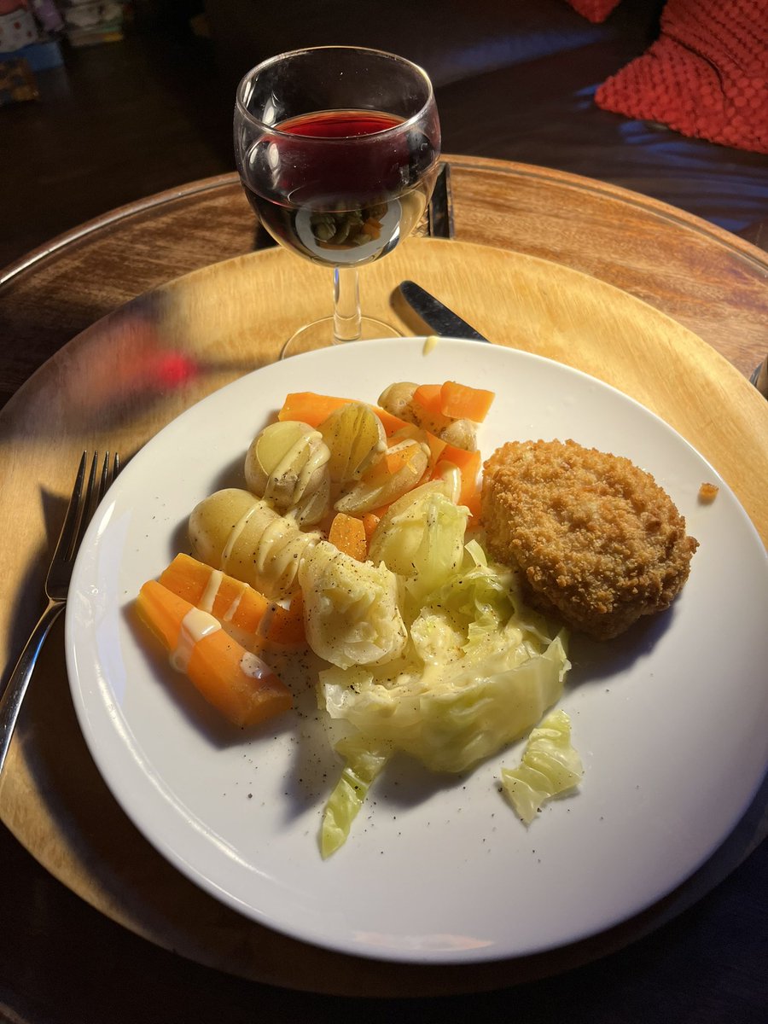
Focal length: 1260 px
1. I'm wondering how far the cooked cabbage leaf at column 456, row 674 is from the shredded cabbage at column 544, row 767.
It's about 2 in.
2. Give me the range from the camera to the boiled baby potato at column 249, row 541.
The depth is 19 in.
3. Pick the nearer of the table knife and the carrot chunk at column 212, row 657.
The carrot chunk is nearer the lens.
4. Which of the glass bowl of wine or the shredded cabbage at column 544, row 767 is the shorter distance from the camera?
I'd say the shredded cabbage.
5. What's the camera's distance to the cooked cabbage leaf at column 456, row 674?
Looks like 18 in.
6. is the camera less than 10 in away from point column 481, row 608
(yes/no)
no
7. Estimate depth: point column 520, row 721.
Depth: 17 in.
